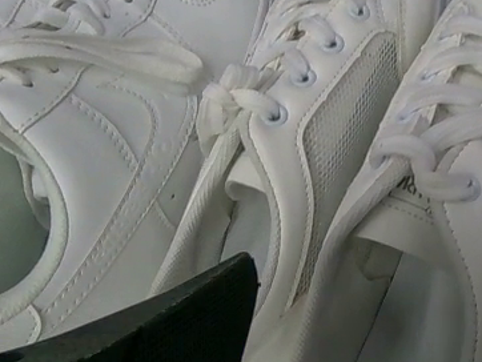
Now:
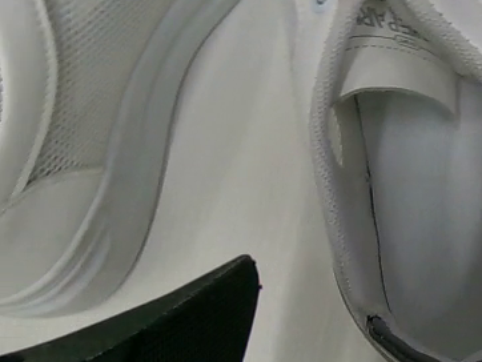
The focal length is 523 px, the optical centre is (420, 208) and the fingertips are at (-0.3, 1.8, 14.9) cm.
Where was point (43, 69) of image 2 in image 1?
[305, 206]
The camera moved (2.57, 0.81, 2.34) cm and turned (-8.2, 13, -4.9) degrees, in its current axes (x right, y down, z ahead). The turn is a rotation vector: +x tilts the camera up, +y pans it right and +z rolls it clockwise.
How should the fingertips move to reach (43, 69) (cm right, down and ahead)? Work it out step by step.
In image 1: (305, 206)
Lens distortion: small
Without the rotation = (305, 206) rotated by (8.2, -13, 4.9) degrees = (173, 111)
Parallax in x = 173 - 43 = 130 px
Pixels from centre = 173 - 420 = -247 px
Depth = (focal length × move right - pixels from centre × move ahead) / parallax = (523 × 2.57 - (-247) × 2.34) / 130 = (1344.11 - (-577.98)) / 130 = 1922.09 / 130 = 14.8 cm
Right of the camera = (x - centre x) × depth / focal length = (43 - 420) × 14.8 / 523 = -10.7 cm
Down from the camera = (y - centre y) × depth / focal length = (69 - 208) × 14.8 / 523 = -3.9 cm
Offset = (right, down, depth) - fingertips = (-10.7, -3.9, 14.8) - (-0.3, 1.8, 14.9) = (-10.4, -5.7, -0.1) cm
Between the fingers? no
